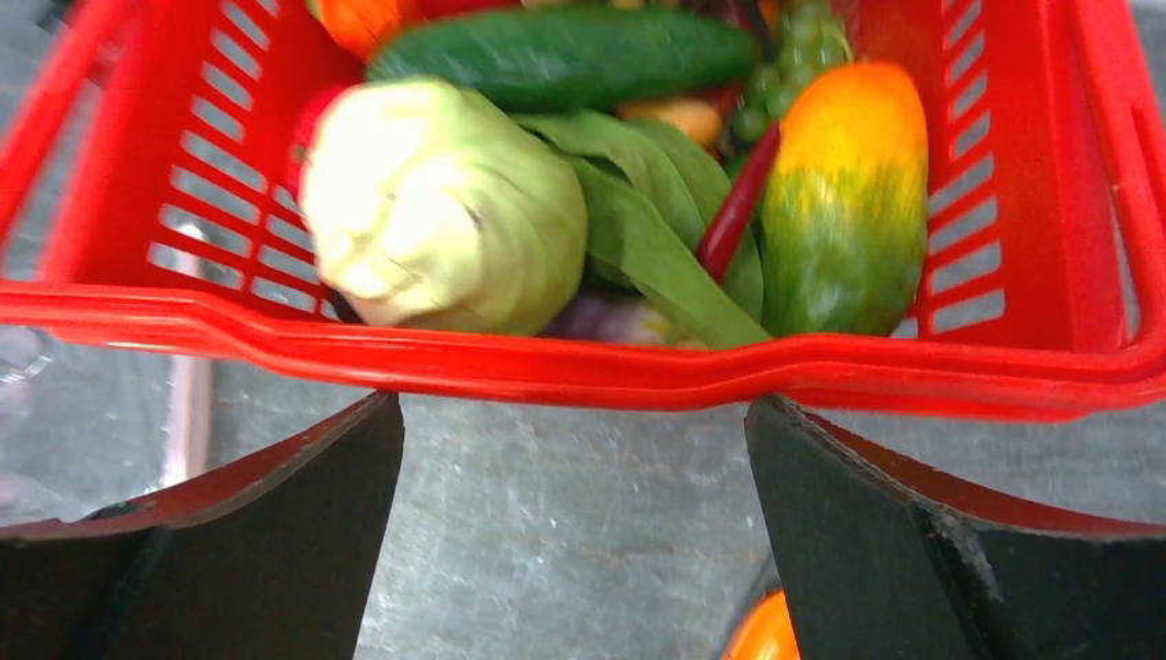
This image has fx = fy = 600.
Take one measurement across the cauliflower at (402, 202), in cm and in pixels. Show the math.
Physical size: about 9.2 cm
Endpoints: (300, 196), (587, 214)
Apparent size = sqrt((587 - 300)^2 + (214 - 196)^2) = 288 px
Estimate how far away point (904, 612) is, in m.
0.077
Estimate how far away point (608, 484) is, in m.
0.382
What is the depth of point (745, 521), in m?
0.368
